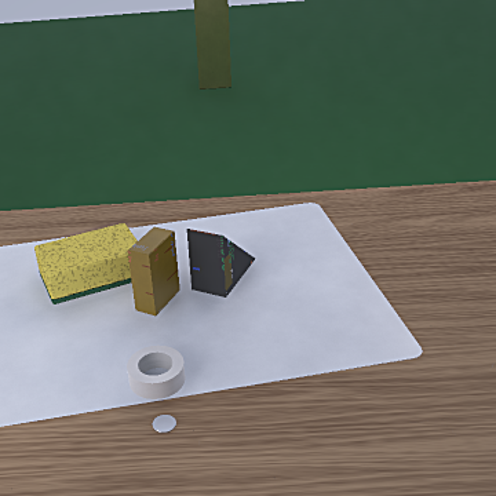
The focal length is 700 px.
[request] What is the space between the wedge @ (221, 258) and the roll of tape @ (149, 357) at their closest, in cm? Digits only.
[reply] 11.5
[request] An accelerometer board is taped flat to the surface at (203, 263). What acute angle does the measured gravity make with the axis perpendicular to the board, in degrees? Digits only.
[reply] 90
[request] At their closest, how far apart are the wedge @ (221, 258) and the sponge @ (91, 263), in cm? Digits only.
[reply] 5.7
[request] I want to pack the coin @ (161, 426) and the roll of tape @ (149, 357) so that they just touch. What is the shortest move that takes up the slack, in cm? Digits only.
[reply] 2.1
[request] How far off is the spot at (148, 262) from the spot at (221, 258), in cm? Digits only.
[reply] 8.0
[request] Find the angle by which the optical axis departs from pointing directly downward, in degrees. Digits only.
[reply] 58
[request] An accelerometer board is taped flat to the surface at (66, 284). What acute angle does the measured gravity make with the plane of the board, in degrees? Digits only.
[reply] 0
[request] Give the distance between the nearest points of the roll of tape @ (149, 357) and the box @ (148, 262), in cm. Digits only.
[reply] 7.0
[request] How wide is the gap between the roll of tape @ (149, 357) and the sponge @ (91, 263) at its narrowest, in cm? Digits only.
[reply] 13.6
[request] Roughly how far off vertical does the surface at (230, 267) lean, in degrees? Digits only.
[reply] 0
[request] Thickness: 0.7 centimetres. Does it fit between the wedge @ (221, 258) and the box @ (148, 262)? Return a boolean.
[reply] true
